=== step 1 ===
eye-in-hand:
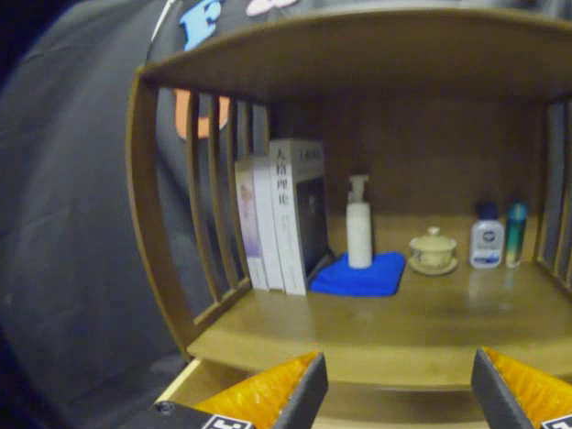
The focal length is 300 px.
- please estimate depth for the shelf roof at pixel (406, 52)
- 26.5 centimeters
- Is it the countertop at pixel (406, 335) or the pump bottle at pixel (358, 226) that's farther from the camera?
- the pump bottle
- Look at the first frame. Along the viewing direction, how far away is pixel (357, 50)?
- 27.4 centimeters
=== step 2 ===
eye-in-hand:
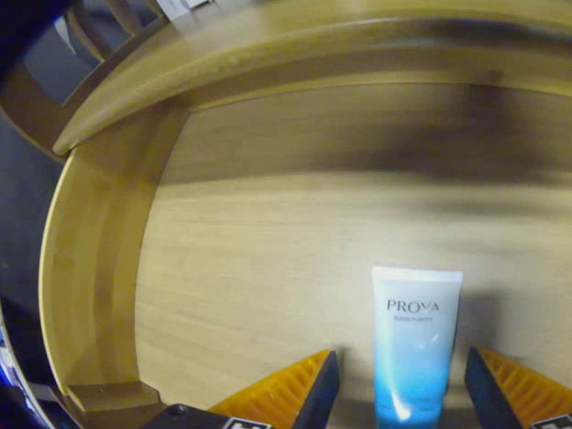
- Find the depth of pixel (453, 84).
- 17.5 centimeters
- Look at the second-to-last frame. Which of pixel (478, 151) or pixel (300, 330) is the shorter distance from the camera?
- pixel (300, 330)
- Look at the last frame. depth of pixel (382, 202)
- 16.9 centimeters
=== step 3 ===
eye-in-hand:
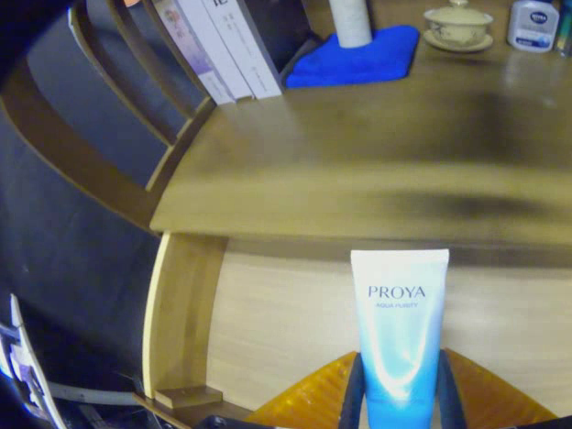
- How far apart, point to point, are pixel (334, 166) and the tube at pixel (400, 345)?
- 16.6 centimeters
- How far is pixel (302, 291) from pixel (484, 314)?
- 19.7 centimeters
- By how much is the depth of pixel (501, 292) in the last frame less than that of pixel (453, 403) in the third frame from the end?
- 5.5 centimeters
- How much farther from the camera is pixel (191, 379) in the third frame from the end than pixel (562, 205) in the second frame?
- 19.8 centimeters
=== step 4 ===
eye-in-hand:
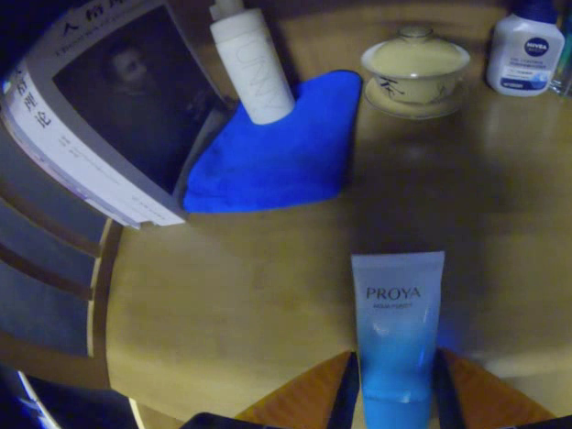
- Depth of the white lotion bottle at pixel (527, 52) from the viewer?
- 14.3 centimeters
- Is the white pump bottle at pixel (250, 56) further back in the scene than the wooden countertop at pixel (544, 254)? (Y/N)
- Y
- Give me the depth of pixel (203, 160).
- 24.6 centimeters
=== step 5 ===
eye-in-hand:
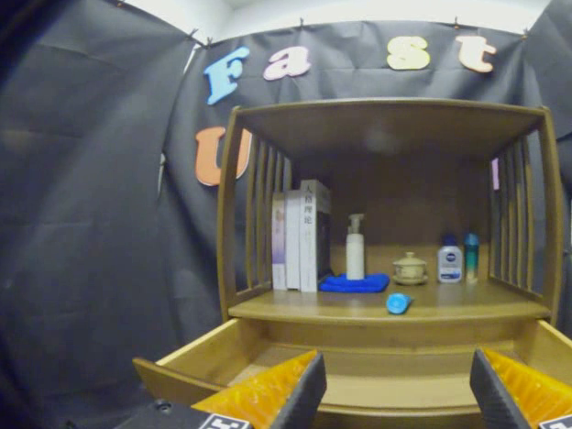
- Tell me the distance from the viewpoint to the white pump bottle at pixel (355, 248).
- 70.9 centimeters
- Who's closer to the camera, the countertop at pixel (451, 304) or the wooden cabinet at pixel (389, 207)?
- the countertop
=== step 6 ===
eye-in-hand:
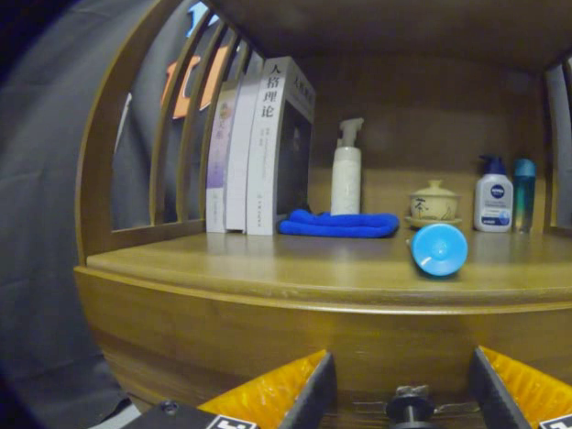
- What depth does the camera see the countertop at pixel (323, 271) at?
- 17.7 centimeters
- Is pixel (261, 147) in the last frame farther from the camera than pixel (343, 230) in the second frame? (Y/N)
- Y
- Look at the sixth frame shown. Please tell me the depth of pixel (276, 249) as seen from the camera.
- 25.9 centimeters
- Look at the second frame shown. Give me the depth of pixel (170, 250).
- 23.8 centimeters
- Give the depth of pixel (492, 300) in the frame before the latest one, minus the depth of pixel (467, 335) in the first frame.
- 14.3 centimeters
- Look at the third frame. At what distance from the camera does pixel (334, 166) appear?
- 23.3 centimeters
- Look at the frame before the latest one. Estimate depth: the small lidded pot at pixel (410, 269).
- 62.4 centimeters
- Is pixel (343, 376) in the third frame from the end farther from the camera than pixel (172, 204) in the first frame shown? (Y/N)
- N
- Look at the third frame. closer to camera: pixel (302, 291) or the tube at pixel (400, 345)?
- the tube at pixel (400, 345)
